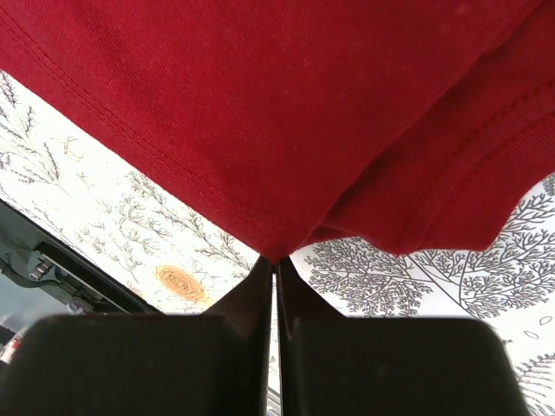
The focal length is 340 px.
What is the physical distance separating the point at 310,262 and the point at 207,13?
0.116m

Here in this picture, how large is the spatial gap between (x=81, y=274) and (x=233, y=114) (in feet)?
0.832

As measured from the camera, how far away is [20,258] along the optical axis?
0.299 metres

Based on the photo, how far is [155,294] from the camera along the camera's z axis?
0.261 meters

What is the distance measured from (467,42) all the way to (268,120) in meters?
0.052

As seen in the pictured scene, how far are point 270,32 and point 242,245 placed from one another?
0.114m

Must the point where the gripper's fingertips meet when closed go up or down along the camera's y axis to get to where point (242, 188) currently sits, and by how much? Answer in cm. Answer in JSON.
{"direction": "up", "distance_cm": 2.7}

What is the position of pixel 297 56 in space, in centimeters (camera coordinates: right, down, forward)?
(0.5, -3.9, 8.5)

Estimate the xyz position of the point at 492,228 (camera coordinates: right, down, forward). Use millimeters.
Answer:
(65, 5, 102)

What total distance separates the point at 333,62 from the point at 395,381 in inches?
2.97

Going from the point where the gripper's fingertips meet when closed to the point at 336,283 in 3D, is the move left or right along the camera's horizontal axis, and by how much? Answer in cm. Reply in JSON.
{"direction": "right", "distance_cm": 3.1}

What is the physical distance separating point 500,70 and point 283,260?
8.6cm

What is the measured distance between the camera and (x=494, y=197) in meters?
0.098

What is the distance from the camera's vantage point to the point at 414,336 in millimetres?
32

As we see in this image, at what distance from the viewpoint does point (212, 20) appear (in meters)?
0.084

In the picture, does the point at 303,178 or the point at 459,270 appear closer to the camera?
the point at 303,178

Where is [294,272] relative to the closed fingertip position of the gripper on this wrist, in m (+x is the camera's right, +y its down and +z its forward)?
(0.007, 0.001, -0.035)

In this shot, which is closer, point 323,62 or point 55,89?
point 323,62

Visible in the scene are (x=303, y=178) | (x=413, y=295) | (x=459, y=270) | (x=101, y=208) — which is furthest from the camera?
(x=101, y=208)

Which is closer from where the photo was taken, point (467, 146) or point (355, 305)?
point (467, 146)

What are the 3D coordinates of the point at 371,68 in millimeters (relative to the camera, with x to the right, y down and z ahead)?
(23, -35, 83)

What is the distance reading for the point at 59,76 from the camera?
10.8 centimetres

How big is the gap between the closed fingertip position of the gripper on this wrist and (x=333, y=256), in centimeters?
2.8

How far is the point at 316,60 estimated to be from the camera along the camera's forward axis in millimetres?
85

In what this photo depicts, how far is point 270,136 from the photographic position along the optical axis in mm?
103

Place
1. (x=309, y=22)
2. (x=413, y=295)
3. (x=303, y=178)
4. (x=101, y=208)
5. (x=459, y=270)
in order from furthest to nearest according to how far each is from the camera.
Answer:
(x=101, y=208)
(x=413, y=295)
(x=459, y=270)
(x=303, y=178)
(x=309, y=22)

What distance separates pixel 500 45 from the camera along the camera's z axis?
2.99 inches
